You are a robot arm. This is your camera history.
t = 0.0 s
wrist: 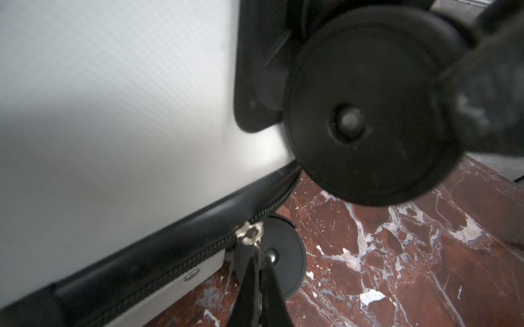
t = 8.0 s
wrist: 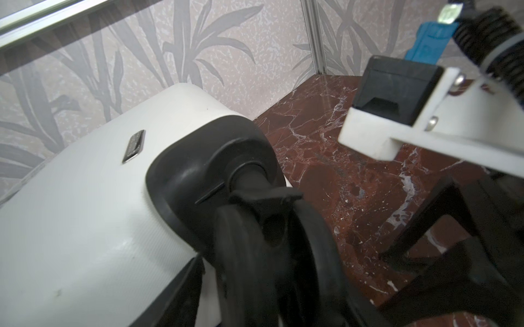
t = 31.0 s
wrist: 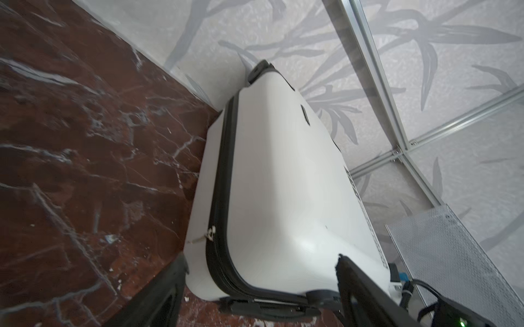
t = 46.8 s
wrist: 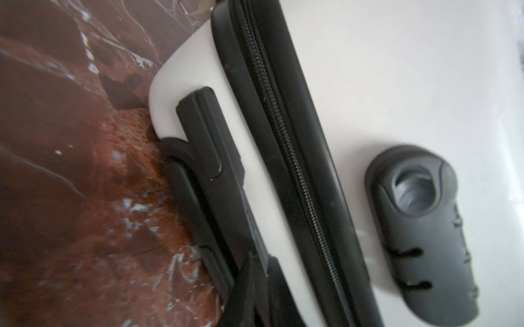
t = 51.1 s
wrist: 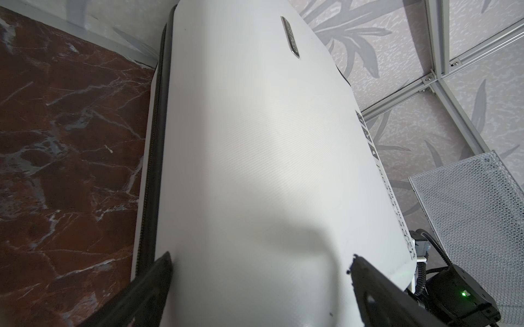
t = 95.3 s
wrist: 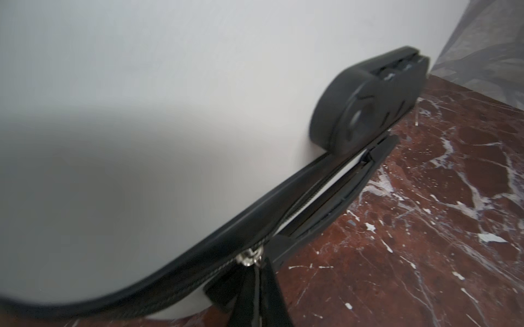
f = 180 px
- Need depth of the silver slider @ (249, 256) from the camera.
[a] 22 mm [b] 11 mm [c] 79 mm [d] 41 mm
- c
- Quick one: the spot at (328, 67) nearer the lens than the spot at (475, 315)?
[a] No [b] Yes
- b
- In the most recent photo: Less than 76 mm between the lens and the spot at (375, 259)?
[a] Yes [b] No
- b
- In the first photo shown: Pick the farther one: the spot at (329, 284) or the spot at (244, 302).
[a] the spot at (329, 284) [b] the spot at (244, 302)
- a
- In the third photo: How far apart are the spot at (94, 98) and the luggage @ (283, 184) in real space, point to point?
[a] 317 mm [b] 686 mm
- a
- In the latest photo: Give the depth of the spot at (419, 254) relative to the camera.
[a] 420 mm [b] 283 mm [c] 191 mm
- c
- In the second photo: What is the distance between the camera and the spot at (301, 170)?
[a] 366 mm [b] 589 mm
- a
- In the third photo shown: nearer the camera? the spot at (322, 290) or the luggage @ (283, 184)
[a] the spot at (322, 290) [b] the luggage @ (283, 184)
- b
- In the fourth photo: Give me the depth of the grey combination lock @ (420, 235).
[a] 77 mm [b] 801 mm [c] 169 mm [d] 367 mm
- a
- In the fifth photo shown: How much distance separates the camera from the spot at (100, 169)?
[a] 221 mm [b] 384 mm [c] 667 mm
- a
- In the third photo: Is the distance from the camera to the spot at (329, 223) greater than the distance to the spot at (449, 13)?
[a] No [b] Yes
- a
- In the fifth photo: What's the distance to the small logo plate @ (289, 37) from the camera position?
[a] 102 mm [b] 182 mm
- b
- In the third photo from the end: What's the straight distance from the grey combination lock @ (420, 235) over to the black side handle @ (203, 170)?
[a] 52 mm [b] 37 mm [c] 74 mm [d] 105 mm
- d
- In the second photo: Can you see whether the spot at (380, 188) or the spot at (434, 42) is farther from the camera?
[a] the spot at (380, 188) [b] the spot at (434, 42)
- a
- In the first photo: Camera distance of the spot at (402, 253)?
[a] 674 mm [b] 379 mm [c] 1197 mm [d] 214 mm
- d
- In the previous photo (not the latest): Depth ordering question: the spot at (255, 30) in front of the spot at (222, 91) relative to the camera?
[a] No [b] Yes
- a
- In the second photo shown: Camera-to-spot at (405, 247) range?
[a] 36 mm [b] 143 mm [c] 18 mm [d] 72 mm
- b
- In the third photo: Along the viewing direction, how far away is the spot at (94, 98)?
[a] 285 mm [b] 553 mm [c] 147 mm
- a
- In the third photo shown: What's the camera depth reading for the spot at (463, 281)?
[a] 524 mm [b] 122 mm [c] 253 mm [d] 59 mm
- a
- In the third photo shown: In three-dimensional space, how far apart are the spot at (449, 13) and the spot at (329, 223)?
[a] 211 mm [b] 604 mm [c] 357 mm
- b
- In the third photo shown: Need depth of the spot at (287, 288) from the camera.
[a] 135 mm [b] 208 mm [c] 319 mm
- b
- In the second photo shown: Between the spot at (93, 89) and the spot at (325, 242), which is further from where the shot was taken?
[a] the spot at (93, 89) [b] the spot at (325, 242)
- a
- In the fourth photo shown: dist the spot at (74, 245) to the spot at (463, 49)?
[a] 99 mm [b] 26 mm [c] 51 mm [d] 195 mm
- d
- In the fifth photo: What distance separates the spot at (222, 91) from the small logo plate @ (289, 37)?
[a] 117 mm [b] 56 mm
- a
